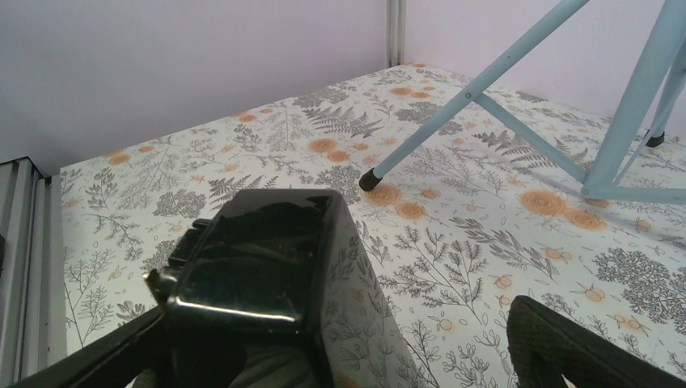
(1) With depth held fixed, what translation aligns the gripper with the box at pixel (260, 259)?
Solution: 1.7cm to the left, then 3.4cm up
